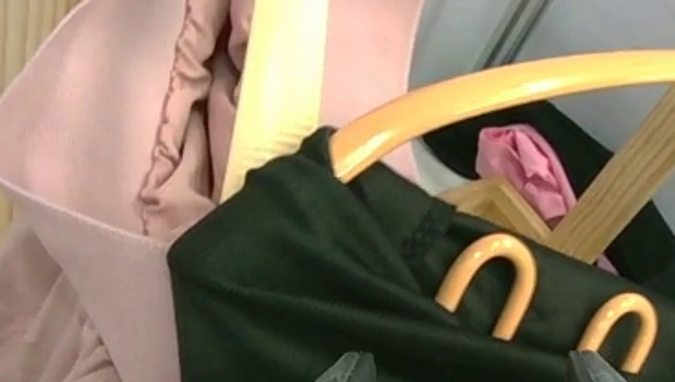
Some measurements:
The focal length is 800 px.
Depth estimate for pixel (15, 152), please. Report lengths in centimetres. No need to be exact. Answer in a sentence.
From where the picture was taken, pixel (15, 152) is about 17 cm away.

the depth at pixel (118, 59)? Report lengths in centimetres. No need to be exact. Answer in a sentence.
The z-distance from the camera to pixel (118, 59) is 19 cm.

From the camera's point of view, how much farther is pixel (117, 76) than pixel (419, 360)? Report lengths in centimetres. No need to be exact. Answer in a sentence.
Pixel (117, 76) sits deeper in the scene than pixel (419, 360), by 3 cm.

depth check: pixel (436, 93) vs pixel (98, 183), which is farther
Answer in a sentence.
Comparing how far pixel (436, 93) and pixel (98, 183) are from the camera, the farther is pixel (98, 183).

